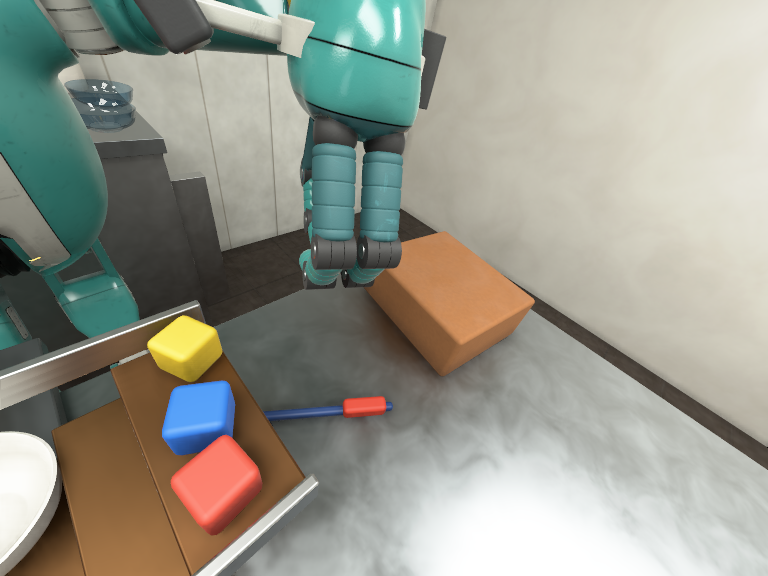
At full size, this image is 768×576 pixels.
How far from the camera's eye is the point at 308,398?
0.356m

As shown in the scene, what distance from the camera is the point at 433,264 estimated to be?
46.4cm

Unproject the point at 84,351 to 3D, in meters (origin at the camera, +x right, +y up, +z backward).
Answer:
(-0.206, -0.044, -0.208)

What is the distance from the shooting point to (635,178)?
4.767ft

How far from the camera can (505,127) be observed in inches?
70.08

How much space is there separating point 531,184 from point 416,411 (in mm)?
1818

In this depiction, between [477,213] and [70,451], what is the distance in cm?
218.3

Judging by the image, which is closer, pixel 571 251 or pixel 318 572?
pixel 318 572

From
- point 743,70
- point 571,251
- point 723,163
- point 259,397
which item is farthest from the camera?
point 571,251

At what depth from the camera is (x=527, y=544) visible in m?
0.291

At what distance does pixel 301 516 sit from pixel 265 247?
5.915 feet

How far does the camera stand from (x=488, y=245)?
84.34 inches

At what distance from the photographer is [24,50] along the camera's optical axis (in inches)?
13.80

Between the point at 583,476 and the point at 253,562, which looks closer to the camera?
the point at 253,562

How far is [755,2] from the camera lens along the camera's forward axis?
1.058 metres

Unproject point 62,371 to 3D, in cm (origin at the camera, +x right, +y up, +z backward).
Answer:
(-21.9, -5.7, -20.6)

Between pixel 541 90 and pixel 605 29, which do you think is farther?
pixel 541 90

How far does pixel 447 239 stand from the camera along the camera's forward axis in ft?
1.729

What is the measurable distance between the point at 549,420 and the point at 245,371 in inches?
15.37

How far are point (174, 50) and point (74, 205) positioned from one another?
533 mm

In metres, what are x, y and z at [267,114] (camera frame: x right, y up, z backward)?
(-0.581, 0.866, -1.512)

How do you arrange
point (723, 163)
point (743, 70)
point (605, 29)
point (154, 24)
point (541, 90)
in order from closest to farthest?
point (154, 24) < point (743, 70) < point (723, 163) < point (605, 29) < point (541, 90)

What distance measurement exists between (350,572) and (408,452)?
0.368ft
